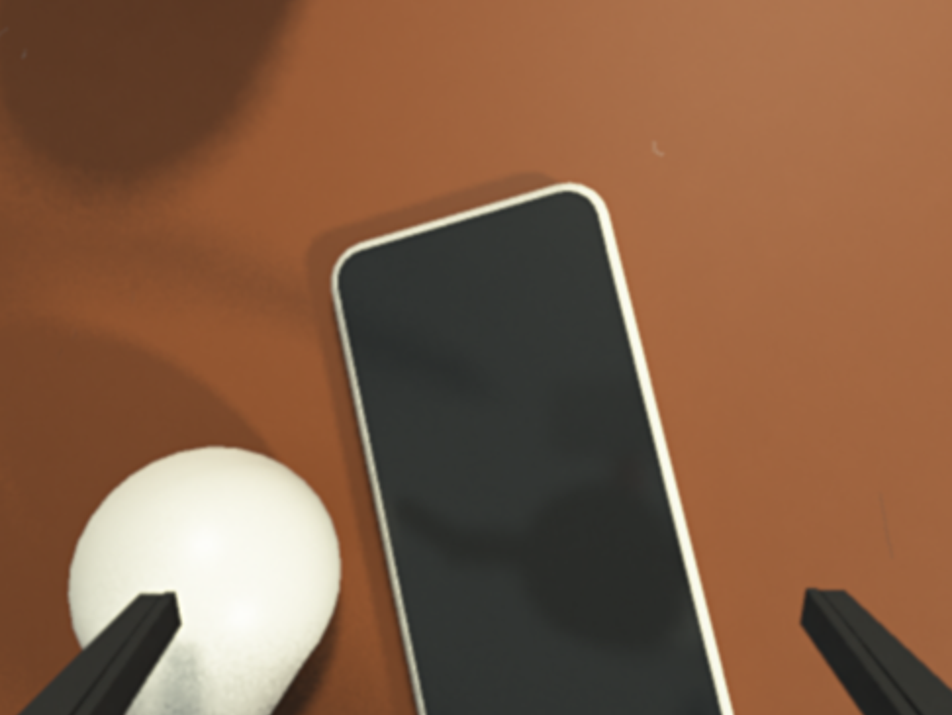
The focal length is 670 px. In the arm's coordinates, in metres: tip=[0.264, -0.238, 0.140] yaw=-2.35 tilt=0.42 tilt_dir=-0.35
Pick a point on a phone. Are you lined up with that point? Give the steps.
Phone: pixel (533, 525)
Going straight down, the gripper lands at: (526, 543)
Offset right in the picture ≈ 0.002 m
Offset up in the picture ≈ 0.004 m
Picture right, in the arm's axes = (cos(yaw), sin(yaw)) = (cos(-2.35), sin(-2.35)) = (-0.703, -0.711)
Picture up, in the arm's axes = (-sin(yaw), cos(yaw)) = (0.711, -0.703)
Move = offset right * picture right + offset up * picture up = 0.002 * (-0.703, -0.711) + 0.004 * (0.711, -0.703) = (0.001, -0.004) m
Target = tip + move = (0.264, -0.238) + (0.001, -0.004) = (0.265, -0.242) m
Length of the move = sqrt(0.001^2 + (-0.004)^2) = 0.004 m
Lined up (within 0.02 m)? 0.004 < 0.02, so yes
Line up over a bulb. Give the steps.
Bulb: pixel (228, 645)
Going straight down, the gripper lands at: (526, 543)
Offset right in the picture ≈ -0.050 m
Offset up in the picture ≈ -0.012 m
Picture right, in the arm's axes = (cos(yaw), sin(yaw)) = (cos(-2.35), sin(-2.35)) = (-0.703, -0.711)
Picture up, in the arm's axes = (-sin(yaw), cos(yaw)) = (0.711, -0.703)
Move = offset right * picture right + offset up * picture up = -0.050 * (-0.703, -0.711) + (-0.012) * (0.711, -0.703) = (0.027, 0.044) m
Target = tip + move = (0.264, -0.238) + (0.027, 0.044) = (0.291, -0.194) m
Length of the move = sqrt(0.027^2 + 0.044^2) = 0.052 m
Already lined up (within 0.02 m)? 0.052 >= 0.02, so no
